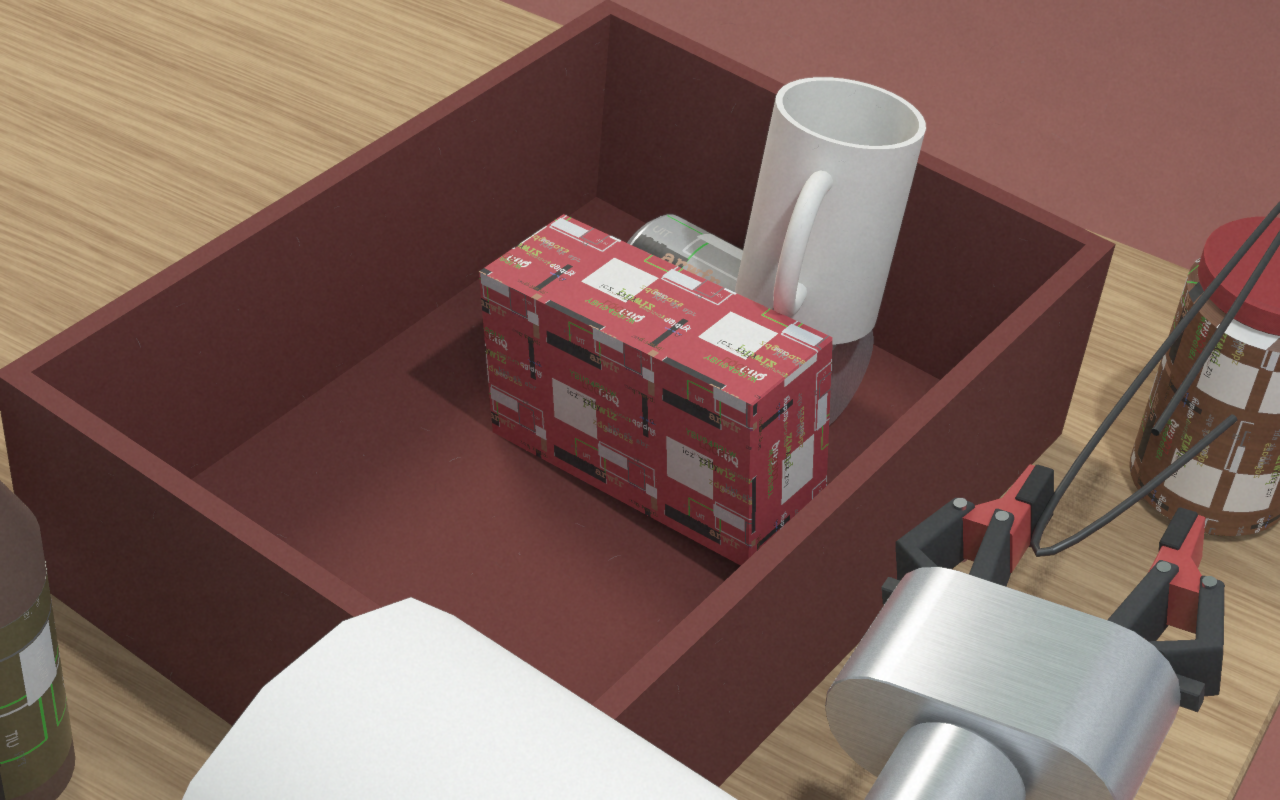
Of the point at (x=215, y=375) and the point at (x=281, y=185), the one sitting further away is the point at (x=281, y=185).
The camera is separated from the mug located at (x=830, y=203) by 94 centimeters.
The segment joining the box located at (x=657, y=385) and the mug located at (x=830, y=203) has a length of 11 centimeters.
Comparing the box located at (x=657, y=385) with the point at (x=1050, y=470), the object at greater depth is the box located at (x=657, y=385).
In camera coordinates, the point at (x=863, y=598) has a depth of 93 centimeters.
